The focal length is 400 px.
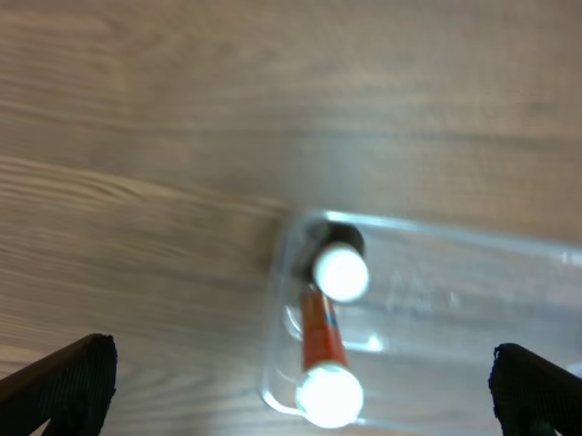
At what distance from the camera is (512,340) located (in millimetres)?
345

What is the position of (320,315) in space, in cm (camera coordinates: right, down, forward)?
(2.1, 6.9, 27.9)

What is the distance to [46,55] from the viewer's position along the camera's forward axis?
31.9 centimetres

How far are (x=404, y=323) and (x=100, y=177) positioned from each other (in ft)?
0.941

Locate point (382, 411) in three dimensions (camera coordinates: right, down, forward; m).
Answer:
(0.083, 0.174, 0.351)

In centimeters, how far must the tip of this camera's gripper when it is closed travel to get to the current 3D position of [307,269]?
24.3

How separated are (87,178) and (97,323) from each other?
0.407ft

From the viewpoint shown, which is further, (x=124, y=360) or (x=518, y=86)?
(x=124, y=360)

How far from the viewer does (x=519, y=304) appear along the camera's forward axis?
342 millimetres

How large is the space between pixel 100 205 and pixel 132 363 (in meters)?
0.140

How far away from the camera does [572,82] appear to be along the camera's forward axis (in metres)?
0.323

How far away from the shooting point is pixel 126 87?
321mm

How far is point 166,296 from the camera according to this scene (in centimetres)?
33.8

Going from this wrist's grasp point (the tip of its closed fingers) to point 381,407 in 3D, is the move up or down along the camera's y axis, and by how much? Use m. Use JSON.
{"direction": "down", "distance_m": 0.137}

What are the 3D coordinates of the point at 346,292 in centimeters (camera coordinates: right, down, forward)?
(3.1, 4.2, 22.2)

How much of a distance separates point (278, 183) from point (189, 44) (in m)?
0.132

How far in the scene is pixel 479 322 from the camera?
0.343 meters

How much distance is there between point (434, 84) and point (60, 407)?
33.0 cm

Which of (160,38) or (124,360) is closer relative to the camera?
(160,38)

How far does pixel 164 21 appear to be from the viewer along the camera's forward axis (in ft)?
1.038

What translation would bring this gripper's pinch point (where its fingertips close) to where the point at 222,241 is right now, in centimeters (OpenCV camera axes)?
(-5.9, -1.4, 23.9)

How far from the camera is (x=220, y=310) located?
340mm

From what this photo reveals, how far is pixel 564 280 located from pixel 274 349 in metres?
0.264

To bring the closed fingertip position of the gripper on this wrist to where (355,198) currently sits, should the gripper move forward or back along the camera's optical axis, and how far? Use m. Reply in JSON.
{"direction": "forward", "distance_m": 0.236}
